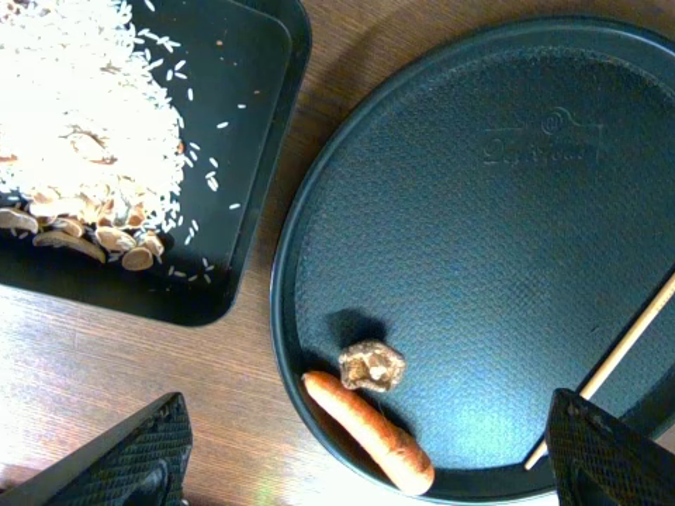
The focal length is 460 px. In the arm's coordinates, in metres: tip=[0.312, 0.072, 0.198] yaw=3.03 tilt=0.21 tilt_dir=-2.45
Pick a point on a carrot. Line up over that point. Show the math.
Carrot: pixel (391, 447)
Going straight down, the gripper lands at: (322, 210)
Error right in the picture ≈ 0.045 m
Error up in the picture ≈ -0.169 m
Picture right, in the arm's axes = (cos(yaw), sin(yaw)) = (cos(3.03), sin(3.03)) = (-0.994, 0.111)
Picture up, in the arm's axes = (-sin(yaw), cos(yaw)) = (-0.111, -0.994)
Move = error right · picture right + error up · picture up = 0.045 · (-0.994, 0.111) + (-0.169) · (-0.111, -0.994) = (-0.026, 0.173) m
Goal = tip + move = (0.312, 0.072) + (-0.026, 0.173) = (0.286, 0.245) m
Length of the move = √((-0.026)² + 0.173²) = 0.175 m
Lined up before the move (within 0.02 m)? 0.175 ≥ 0.02, so no
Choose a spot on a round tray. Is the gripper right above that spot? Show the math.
Round tray: pixel (519, 184)
Going straight down, the gripper lands at: (322, 210)
Error right in the picture ≈ 0.132 m
Error up in the picture ≈ 0.016 m
Picture right, in the arm's axes = (cos(yaw), sin(yaw)) = (cos(3.03), sin(3.03)) = (-0.994, 0.111)
Picture up, in the arm's axes = (-sin(yaw), cos(yaw)) = (-0.111, -0.994)
Move = error right · picture right + error up · picture up = 0.132 · (-0.994, 0.111) + 0.016 · (-0.111, -0.994) = (-0.133, -0.001) m
Goal = tip + move = (0.312, 0.072) + (-0.133, -0.001) = (0.179, 0.071) m
Length of the move = √((-0.133)² + (-0.001)²) = 0.133 m
Lined up (within 0.02 m)? 0.133 ≥ 0.02, so no
